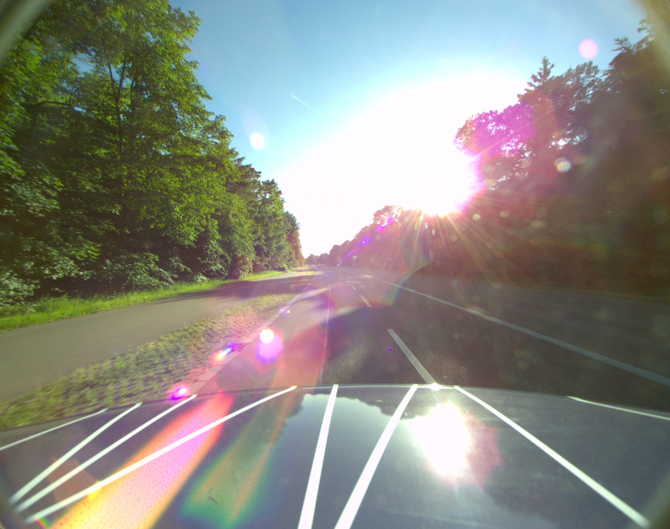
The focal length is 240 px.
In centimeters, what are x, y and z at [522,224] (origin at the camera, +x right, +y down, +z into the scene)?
(1440, -333, 1823)

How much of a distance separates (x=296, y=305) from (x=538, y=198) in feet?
63.2

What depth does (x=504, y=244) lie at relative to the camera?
20.0 m

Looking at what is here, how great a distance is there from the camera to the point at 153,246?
14003mm

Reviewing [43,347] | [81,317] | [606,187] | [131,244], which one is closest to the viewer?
[43,347]

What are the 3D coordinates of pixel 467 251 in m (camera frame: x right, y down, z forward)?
(13.56, -1.56, 24.39)

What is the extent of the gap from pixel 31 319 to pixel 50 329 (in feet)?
5.17

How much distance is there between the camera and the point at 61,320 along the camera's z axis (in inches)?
272

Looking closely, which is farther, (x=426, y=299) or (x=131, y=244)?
(x=131, y=244)

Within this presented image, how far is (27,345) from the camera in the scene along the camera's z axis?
5.03 meters

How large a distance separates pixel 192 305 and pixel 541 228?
21332 millimetres

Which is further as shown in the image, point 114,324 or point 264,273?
point 264,273

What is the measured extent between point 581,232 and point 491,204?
10.3 meters

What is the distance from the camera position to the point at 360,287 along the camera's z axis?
1600 centimetres

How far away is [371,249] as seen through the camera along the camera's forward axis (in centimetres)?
7106

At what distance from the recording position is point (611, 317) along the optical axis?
670 cm

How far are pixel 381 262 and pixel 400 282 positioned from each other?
51.1m

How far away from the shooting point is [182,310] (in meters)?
8.79

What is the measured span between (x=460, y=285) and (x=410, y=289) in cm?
434

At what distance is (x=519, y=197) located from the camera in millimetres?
18168

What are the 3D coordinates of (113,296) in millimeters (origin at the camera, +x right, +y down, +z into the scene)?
(-10048, 1301, 10600)

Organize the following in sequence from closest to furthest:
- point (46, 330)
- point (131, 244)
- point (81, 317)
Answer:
point (46, 330), point (81, 317), point (131, 244)

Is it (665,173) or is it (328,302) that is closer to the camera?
(328,302)
